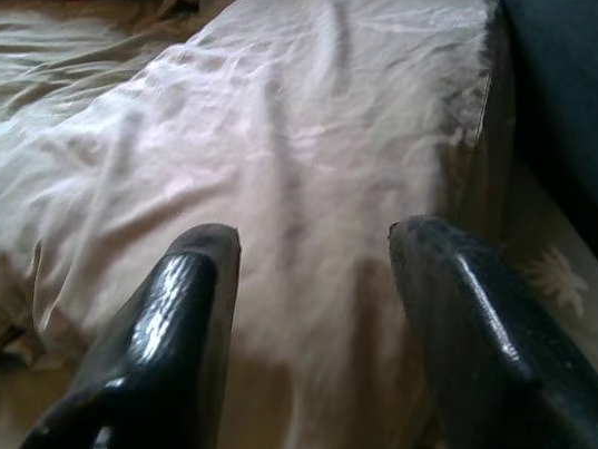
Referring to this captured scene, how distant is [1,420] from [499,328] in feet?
1.192

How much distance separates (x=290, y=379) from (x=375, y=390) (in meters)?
0.038

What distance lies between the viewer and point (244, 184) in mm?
282

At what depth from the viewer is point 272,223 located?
0.808 ft

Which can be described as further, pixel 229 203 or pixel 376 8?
pixel 376 8

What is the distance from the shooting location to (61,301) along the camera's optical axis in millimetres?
250

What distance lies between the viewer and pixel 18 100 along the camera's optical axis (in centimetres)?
65.0

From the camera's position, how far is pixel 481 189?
320 millimetres

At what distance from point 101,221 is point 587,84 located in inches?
16.31

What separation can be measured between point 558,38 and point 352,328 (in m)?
0.394

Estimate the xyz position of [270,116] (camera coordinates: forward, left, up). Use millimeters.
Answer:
(349, 22, 84)

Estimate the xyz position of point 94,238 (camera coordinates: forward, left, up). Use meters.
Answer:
(0.267, 0.121, -0.009)

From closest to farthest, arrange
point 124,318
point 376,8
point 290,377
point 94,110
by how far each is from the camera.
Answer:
1. point 124,318
2. point 290,377
3. point 94,110
4. point 376,8

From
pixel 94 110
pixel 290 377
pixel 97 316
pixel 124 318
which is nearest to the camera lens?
pixel 124 318

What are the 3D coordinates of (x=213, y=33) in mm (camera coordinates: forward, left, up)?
(511, 97, 216)

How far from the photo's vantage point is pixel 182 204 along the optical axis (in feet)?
0.910

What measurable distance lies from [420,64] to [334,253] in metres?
0.248

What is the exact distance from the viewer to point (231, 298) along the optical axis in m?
0.097

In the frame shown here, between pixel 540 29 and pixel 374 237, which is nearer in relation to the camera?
pixel 374 237

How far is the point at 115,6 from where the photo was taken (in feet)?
2.827

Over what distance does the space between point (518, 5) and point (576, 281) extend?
1.038ft

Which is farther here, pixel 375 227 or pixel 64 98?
pixel 64 98

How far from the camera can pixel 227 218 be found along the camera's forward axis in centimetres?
25.9
